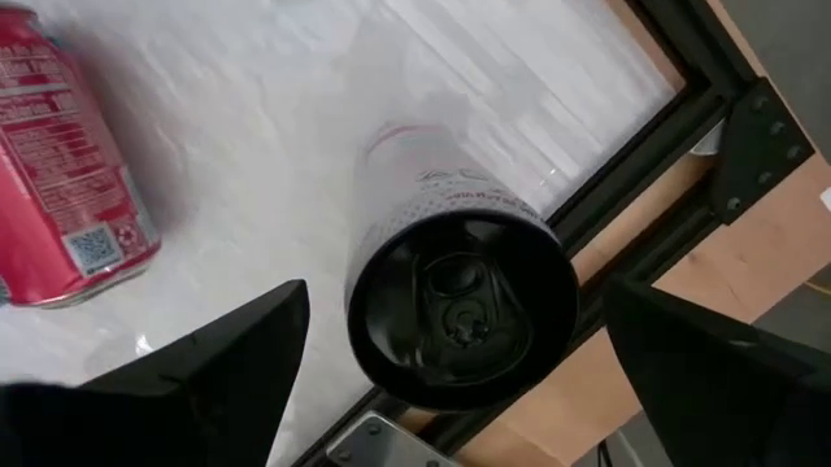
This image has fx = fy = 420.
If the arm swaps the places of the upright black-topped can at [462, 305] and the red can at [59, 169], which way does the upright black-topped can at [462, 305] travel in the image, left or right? Left.
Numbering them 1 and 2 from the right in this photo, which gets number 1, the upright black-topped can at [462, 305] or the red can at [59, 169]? The upright black-topped can.
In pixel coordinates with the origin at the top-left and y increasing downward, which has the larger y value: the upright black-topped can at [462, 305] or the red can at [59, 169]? The upright black-topped can.
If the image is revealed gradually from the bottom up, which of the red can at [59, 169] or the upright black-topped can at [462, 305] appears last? The red can.
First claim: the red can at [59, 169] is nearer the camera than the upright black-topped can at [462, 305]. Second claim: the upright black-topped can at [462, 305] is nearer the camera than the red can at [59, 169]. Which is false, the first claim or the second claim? The first claim.
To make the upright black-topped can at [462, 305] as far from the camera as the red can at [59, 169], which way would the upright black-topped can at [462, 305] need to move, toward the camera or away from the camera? Away from the camera.
